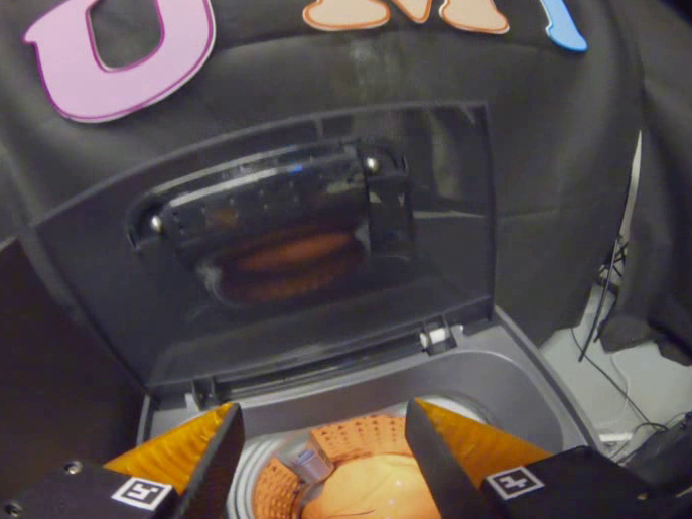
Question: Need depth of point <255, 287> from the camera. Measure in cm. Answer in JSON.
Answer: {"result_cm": 23.5}

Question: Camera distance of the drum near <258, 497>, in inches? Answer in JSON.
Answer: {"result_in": 7.3}

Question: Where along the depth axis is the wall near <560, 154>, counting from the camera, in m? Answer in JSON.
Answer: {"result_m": 0.475}

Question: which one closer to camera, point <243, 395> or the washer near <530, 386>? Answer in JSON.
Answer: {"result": "washer near <530, 386>"}

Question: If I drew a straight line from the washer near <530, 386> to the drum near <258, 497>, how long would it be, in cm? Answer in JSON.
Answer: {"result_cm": 24.5}

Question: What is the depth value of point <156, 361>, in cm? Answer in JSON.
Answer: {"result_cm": 24.8}

